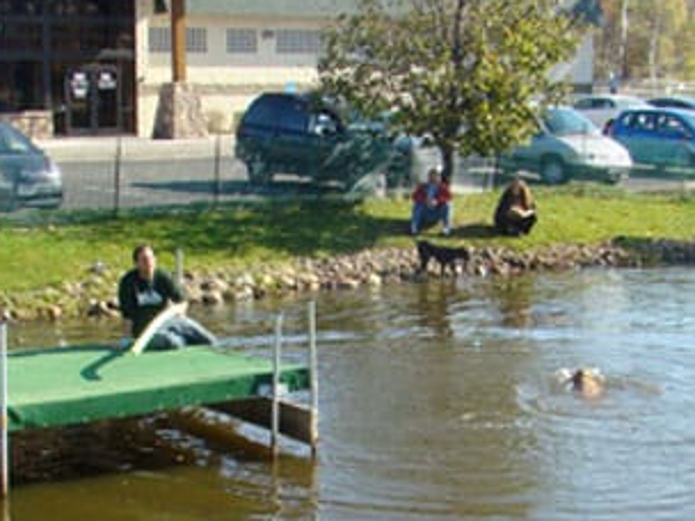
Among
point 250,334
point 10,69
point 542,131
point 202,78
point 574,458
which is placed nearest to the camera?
point 574,458

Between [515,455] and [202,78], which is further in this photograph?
[202,78]

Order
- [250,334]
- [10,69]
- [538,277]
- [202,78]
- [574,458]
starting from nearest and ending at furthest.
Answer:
[574,458], [250,334], [538,277], [10,69], [202,78]

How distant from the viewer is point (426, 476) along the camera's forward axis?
42.8 ft

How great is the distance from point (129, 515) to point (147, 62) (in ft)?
119

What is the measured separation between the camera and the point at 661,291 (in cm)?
2414

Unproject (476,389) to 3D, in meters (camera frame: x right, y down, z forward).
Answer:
(1.39, 1.39, 16.44)

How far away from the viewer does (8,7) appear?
139 ft

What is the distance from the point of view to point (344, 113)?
97.5 feet

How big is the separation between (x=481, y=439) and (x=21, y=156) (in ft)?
50.0

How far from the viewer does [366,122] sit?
29671mm

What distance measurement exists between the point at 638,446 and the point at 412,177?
16.7 m

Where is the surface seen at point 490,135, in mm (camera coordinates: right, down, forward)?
(2636, -2299, 28062)

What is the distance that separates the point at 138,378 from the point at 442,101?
15480 mm

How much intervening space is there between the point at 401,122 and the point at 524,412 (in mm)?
13916

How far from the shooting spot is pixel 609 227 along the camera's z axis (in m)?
29.1

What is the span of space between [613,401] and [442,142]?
43.5ft

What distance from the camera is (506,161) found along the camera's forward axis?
33.7 m

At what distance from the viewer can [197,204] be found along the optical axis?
27961 mm

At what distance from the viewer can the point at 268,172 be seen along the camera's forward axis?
30.4 meters

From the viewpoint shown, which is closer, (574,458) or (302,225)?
(574,458)

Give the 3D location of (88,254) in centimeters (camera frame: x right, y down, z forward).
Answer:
(-412, -9, 2415)

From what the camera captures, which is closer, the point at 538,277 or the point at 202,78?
the point at 538,277
